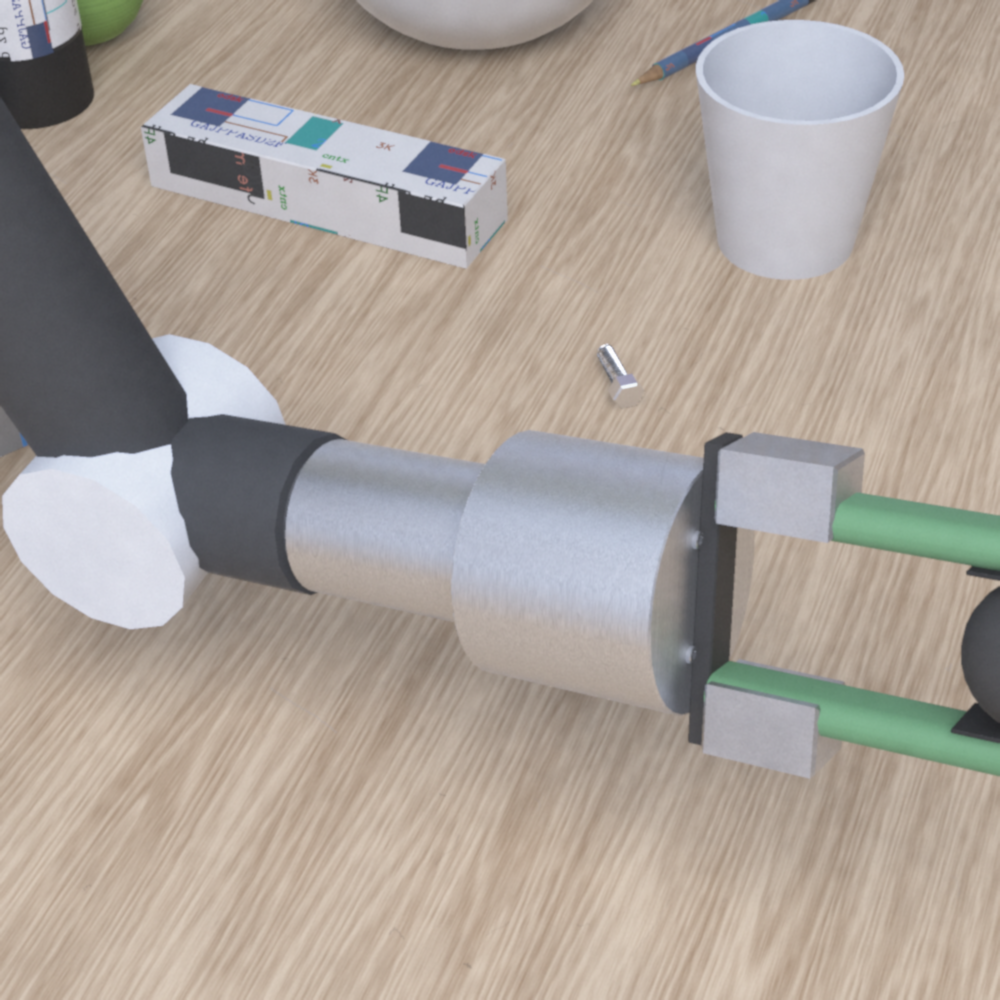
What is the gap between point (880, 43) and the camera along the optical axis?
2.797ft

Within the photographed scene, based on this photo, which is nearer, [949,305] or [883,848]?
[883,848]

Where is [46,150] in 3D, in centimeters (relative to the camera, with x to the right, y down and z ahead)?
(-23.2, -17.9, 97.8)

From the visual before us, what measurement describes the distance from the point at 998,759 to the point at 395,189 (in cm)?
46.7

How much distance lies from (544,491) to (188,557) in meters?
0.133

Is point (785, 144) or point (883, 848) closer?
point (883, 848)

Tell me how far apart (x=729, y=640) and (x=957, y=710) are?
6.8 cm

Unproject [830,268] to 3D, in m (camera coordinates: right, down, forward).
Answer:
(0.152, -0.106, 0.876)

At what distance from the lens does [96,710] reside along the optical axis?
69.3 cm

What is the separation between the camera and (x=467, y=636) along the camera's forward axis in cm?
54.8

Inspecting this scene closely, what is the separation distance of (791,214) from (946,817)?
0.307 meters

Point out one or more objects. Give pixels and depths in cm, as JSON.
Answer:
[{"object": "cup", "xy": [792, 167], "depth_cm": 82.3}, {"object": "bolt", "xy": [619, 378], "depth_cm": 80.5}]

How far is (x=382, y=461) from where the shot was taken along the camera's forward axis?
580 millimetres

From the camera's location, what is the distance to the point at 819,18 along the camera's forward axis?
1.054 metres

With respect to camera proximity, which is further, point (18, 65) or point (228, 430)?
point (18, 65)

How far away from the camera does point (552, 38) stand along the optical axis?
1047 mm

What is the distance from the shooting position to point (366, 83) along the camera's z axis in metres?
1.017

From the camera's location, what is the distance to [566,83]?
101.1 cm
